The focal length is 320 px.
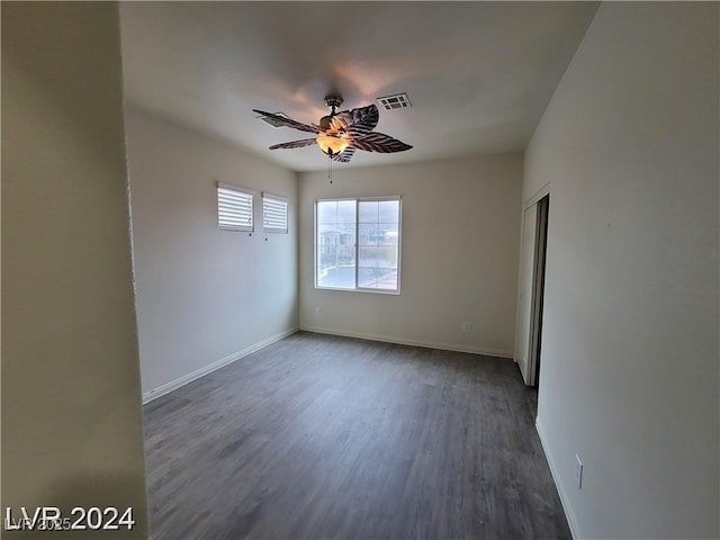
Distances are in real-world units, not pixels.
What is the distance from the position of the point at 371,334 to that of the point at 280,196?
2609 mm

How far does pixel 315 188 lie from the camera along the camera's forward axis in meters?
5.22

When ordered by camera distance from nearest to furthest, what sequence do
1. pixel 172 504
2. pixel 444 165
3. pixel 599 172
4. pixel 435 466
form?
1. pixel 599 172
2. pixel 172 504
3. pixel 435 466
4. pixel 444 165

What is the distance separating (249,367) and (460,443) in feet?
8.56

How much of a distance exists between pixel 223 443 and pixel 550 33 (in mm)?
3479

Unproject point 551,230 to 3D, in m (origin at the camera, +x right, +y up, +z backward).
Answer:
(1.50, 0.31, -2.46)

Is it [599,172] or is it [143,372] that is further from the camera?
[143,372]

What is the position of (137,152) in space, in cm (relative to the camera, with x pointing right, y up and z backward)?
(-202, 107, -288)

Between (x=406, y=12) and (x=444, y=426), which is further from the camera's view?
(x=444, y=426)

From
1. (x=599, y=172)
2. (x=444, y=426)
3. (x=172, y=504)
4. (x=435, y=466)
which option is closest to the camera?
(x=599, y=172)

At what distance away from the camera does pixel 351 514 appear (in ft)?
5.92

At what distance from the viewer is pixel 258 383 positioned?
137 inches

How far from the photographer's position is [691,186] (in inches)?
35.4

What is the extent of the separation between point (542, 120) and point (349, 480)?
132 inches

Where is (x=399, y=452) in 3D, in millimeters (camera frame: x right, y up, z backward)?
(297, -1362, -2350)

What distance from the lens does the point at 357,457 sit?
2291 mm

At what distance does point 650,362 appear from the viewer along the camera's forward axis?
3.51 feet

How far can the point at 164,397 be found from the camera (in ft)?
10.3

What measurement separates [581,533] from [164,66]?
370 centimetres

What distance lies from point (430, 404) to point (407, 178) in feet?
10.1

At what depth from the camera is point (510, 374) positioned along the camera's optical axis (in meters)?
3.76

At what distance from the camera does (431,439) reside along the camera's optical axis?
252 cm

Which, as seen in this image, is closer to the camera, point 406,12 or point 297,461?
point 406,12
